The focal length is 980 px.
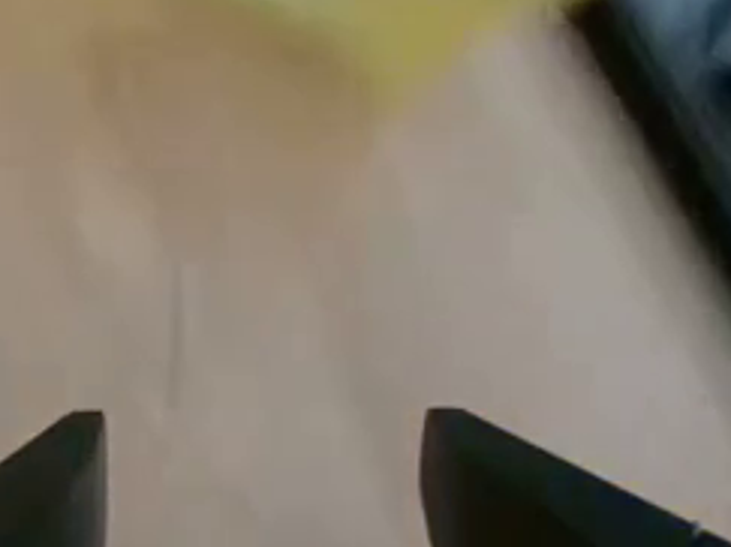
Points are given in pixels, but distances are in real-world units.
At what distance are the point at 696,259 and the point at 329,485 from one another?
0.176 meters

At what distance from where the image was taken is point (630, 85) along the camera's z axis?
0.330m

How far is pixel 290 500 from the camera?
0.174 metres

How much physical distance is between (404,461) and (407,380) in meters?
0.019

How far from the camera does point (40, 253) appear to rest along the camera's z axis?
0.539 ft

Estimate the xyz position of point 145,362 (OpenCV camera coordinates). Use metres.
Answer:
(-0.039, 0.016, 0.168)

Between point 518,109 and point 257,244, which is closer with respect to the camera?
point 257,244

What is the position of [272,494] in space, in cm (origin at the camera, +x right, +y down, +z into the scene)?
(-1.7, 3.9, 17.3)

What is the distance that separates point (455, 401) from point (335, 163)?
0.199ft

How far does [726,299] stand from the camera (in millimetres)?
315

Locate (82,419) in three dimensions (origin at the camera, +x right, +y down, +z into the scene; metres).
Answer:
(-0.030, 0.015, 0.098)

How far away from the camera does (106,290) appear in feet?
0.558

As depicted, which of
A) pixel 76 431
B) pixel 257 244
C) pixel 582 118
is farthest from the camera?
pixel 582 118

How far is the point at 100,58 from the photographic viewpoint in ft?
0.645

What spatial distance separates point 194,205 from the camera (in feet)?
0.636

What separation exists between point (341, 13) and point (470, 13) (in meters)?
0.030

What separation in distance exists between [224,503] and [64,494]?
0.090 m

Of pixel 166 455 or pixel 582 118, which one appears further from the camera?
pixel 582 118

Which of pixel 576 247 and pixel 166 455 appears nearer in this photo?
pixel 166 455

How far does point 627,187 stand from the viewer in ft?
1.029

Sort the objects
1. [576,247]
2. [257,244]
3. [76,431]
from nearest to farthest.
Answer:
[76,431] < [257,244] < [576,247]

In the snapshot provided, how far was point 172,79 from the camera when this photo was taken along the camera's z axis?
8.19 inches

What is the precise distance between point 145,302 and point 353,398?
0.048m
